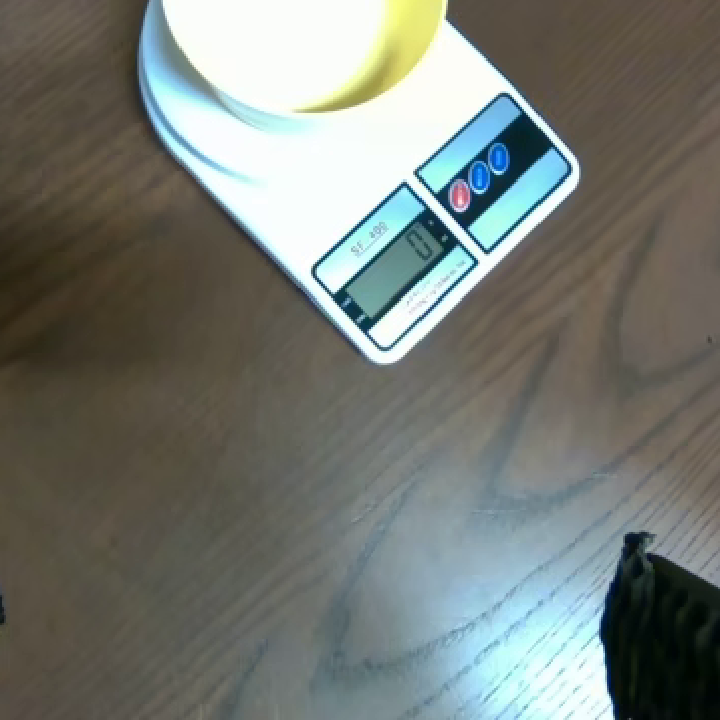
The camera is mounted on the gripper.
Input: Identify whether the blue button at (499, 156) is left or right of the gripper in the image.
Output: right
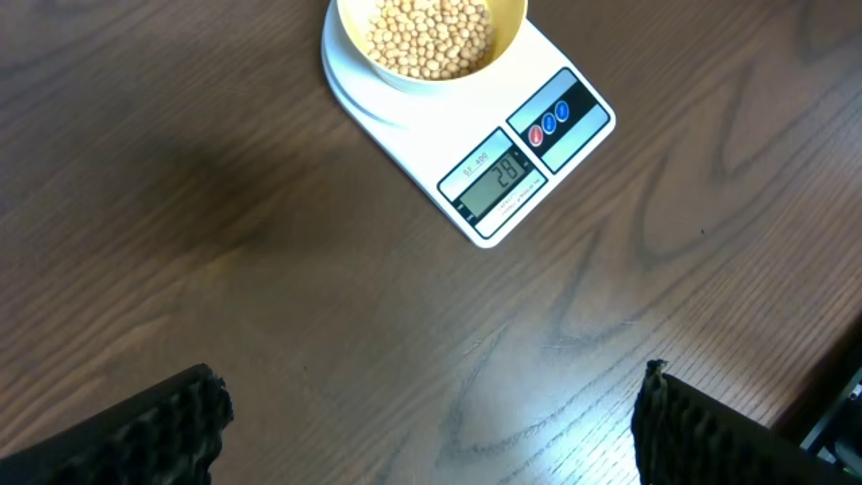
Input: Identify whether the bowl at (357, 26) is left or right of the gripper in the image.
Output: left
